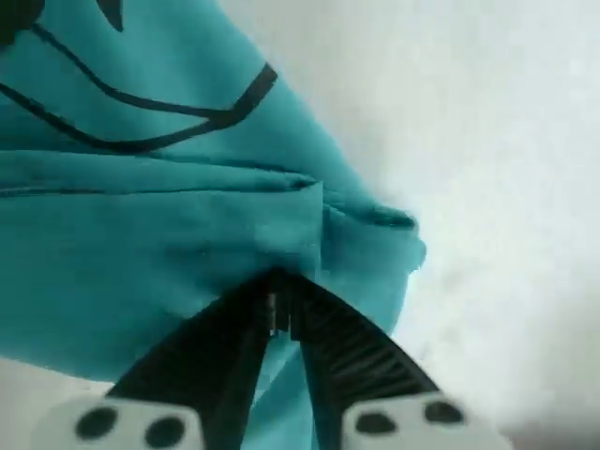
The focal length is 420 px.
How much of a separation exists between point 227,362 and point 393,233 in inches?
2.44

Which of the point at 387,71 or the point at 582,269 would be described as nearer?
the point at 387,71

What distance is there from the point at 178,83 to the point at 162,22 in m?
0.015

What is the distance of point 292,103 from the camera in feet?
0.379

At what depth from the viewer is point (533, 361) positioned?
5.96 inches

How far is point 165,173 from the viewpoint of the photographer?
12.0 cm

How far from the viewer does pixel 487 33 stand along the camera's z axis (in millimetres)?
111

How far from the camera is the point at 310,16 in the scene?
0.110 metres

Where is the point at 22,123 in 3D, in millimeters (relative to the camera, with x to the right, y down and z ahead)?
(-78, -28, 116)

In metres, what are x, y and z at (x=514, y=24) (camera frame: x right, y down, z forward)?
(0.053, -0.052, 0.110)

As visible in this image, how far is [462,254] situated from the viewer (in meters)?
0.135

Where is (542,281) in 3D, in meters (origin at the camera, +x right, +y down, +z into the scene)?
(0.076, 0.018, 0.138)

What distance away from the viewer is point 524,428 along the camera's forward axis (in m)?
0.165

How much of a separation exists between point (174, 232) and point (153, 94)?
3.9 cm

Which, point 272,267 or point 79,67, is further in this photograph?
point 272,267

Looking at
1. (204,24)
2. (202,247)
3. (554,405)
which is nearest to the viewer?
(204,24)

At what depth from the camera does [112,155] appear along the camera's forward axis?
118mm

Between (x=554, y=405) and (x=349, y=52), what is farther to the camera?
(x=554, y=405)

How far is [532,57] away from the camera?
0.113 meters

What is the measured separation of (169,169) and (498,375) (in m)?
0.134

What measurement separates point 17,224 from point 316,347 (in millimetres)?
90

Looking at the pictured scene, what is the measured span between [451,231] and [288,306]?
0.056m

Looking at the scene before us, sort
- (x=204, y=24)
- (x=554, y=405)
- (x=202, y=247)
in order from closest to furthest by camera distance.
(x=204, y=24)
(x=202, y=247)
(x=554, y=405)
